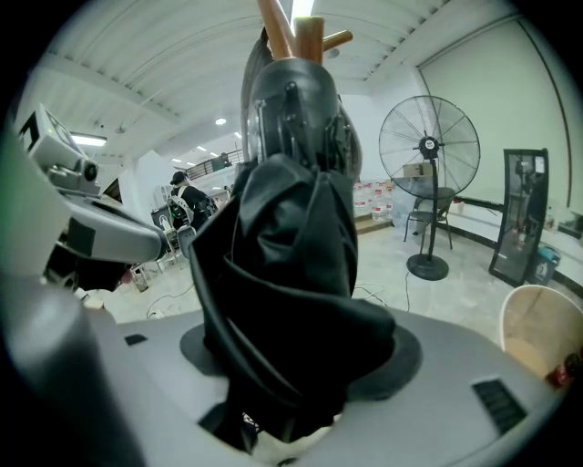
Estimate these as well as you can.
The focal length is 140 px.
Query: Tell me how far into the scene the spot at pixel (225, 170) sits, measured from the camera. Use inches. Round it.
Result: It's about 271 inches away.
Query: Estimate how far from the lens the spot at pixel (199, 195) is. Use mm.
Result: Roughly 1581 millimeters.
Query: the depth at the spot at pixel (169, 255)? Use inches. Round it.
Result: Maybe 92 inches.
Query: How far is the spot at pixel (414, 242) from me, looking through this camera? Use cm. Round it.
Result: Maybe 145 centimeters.
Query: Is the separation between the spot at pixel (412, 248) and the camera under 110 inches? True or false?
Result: True.
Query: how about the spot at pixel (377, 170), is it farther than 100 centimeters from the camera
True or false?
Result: True.
